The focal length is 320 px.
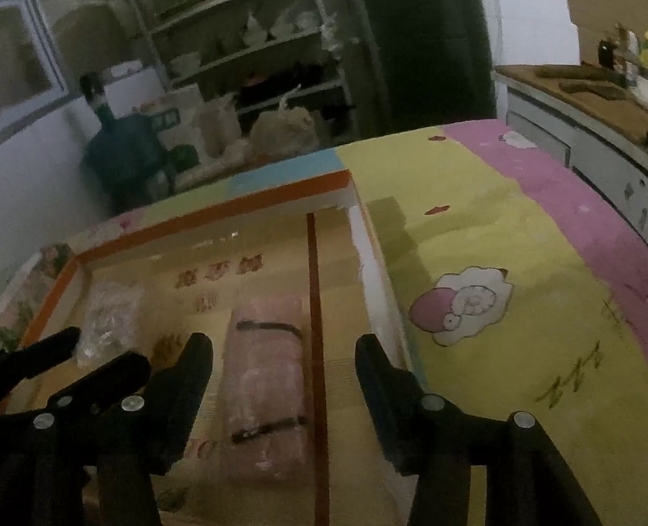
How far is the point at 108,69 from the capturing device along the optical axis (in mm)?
1011

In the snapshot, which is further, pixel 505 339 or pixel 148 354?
pixel 148 354

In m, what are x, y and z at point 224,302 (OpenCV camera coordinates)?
(-0.067, 0.027, 0.208)

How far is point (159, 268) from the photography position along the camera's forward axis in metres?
0.256

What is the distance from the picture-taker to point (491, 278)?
17.0 centimetres

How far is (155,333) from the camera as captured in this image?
7.79 inches

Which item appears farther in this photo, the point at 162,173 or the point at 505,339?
the point at 162,173

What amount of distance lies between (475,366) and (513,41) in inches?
73.24

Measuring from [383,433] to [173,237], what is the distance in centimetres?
24.9

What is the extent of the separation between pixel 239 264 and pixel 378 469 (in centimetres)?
17.3

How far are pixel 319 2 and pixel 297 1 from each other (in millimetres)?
284

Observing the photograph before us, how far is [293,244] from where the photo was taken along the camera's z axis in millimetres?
236

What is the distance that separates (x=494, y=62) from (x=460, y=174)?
1.837 m

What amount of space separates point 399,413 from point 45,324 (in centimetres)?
30.9

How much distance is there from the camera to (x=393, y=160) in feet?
1.001

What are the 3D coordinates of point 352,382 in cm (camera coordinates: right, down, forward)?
(1.4, 5.7, 14.7)

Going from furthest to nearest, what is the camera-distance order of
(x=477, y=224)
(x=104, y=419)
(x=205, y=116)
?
(x=205, y=116) > (x=477, y=224) > (x=104, y=419)

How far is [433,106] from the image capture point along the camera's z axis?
160.4cm

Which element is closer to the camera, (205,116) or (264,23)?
(205,116)

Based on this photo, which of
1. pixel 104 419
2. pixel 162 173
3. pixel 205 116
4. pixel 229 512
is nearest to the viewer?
pixel 104 419

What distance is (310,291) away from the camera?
199 millimetres

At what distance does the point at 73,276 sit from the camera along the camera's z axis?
10.23 inches

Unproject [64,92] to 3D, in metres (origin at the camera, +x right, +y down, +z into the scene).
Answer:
(-0.984, -0.673, 0.803)
